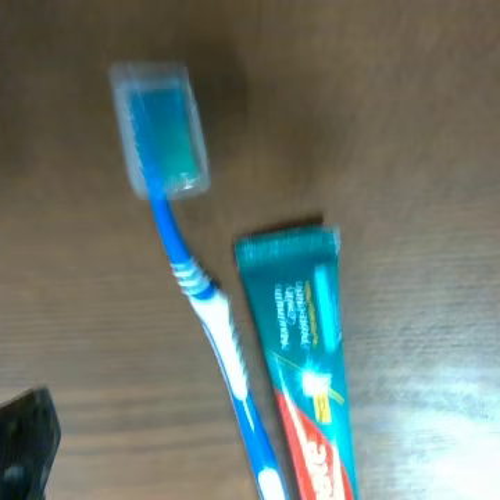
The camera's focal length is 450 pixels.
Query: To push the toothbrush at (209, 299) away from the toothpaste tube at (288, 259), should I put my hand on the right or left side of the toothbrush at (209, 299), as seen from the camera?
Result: right
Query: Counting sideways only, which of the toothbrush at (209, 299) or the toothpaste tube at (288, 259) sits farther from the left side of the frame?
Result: the toothpaste tube
